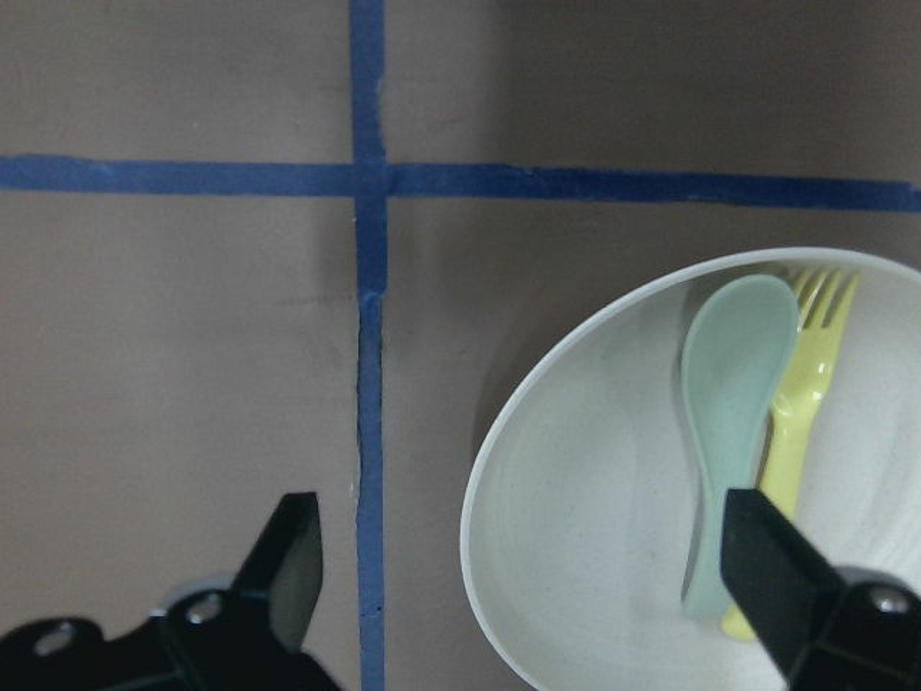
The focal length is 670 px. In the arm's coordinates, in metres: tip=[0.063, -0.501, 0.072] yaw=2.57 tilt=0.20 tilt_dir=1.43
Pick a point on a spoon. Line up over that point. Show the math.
Spoon: at (740, 339)
Where the gripper would land: (489, 367)
Gap right in the picture ≈ 0.078 m
Gap up in the picture ≈ 0.015 m
Picture right, in the arm's axes = (cos(yaw), sin(yaw)) = (cos(2.57), sin(2.57)) = (-0.841, 0.541)
Picture up, in the arm's axes = (-sin(yaw), cos(yaw)) = (-0.541, -0.841)
Move = gap right × picture right + gap up × picture up = 0.078 × (-0.841, 0.541) + 0.015 × (-0.541, -0.841) = (-0.074, 0.030) m
New position = tip + move = (0.063, -0.501) + (-0.074, 0.030) = (-0.011, -0.471) m
Length of the move = √((-0.074)² + 0.030²) = 0.080 m
Lined up before the move (within 0.02 m)? 0.080 ≥ 0.02, so no
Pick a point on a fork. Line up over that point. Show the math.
Fork: at (823, 291)
Where the gripper would land: (489, 367)
Gap right in the picture ≈ 0.106 m
Gap up in the picture ≈ 0.028 m
Picture right, in the arm's axes = (cos(yaw), sin(yaw)) = (cos(2.57), sin(2.57)) = (-0.841, 0.541)
Picture up, in the arm's axes = (-sin(yaw), cos(yaw)) = (-0.541, -0.841)
Move = gap right × picture right + gap up × picture up = 0.106 × (-0.841, 0.541) + 0.028 × (-0.541, -0.841) = (-0.104, 0.034) m
New position = tip + move = (0.063, -0.501) + (-0.104, 0.034) = (-0.041, -0.467) m
Length of the move = √((-0.104)² + 0.034²) = 0.109 m
Lined up before the move (within 0.02 m)? 0.109 ≥ 0.02, so no
